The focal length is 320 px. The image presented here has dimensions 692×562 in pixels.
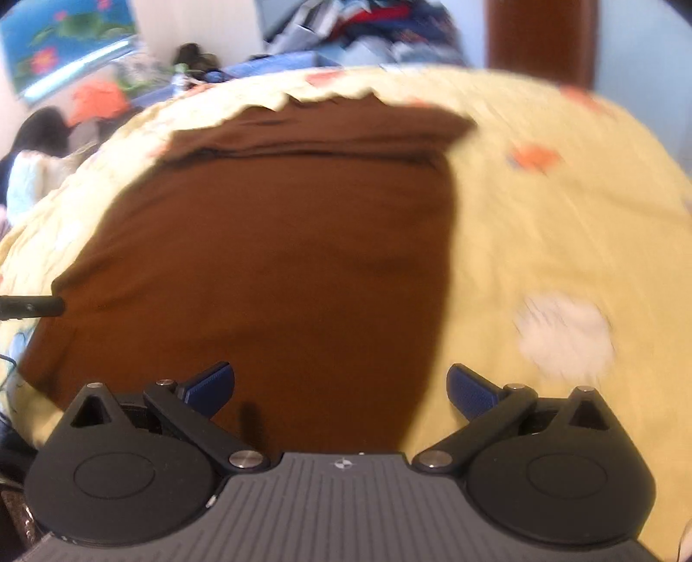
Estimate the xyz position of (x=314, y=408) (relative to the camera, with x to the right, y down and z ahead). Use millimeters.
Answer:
(-15, 63, 160)

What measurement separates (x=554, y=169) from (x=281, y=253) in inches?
11.72

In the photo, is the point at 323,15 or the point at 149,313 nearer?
the point at 149,313

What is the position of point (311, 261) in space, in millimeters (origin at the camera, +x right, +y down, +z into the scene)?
(-22, -19, 228)

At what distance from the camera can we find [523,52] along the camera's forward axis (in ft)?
5.28

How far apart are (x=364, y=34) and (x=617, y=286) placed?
210.0 centimetres

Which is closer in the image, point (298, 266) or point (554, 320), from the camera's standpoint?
point (554, 320)

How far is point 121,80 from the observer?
5.385 ft

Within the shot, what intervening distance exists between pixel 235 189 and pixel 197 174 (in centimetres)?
8.9

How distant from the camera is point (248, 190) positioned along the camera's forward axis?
1.005 feet

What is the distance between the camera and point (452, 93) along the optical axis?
461 millimetres

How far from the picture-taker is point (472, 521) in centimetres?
3.9

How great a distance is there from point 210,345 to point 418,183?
0.22m

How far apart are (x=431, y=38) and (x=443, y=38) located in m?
0.10

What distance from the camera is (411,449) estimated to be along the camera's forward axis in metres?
0.14

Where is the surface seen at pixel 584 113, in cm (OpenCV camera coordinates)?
(44.1, -32.2, 39.6)

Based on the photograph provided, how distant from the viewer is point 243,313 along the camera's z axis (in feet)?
0.68

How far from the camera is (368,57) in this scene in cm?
160.7

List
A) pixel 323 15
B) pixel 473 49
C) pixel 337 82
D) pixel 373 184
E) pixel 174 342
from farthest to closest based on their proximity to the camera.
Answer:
1. pixel 473 49
2. pixel 323 15
3. pixel 337 82
4. pixel 373 184
5. pixel 174 342

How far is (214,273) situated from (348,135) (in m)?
0.23

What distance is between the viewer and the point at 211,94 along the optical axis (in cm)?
70.0

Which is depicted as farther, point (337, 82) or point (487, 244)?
point (337, 82)

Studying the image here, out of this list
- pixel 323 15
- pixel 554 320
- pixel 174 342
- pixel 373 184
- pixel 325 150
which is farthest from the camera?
pixel 323 15
